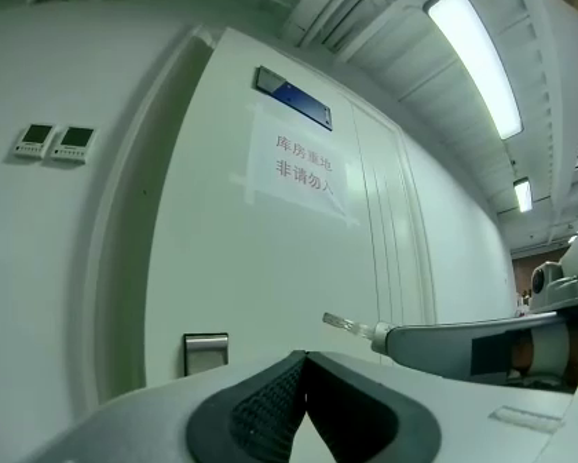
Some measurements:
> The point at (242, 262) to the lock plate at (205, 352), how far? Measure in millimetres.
163 mm.
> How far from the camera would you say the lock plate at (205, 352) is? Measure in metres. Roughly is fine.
0.28 m.
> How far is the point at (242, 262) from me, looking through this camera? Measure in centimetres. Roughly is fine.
37 cm.
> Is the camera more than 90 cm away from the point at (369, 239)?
Nope.
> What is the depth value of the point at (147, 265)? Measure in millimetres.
286 mm.
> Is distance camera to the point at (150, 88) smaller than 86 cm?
Yep.
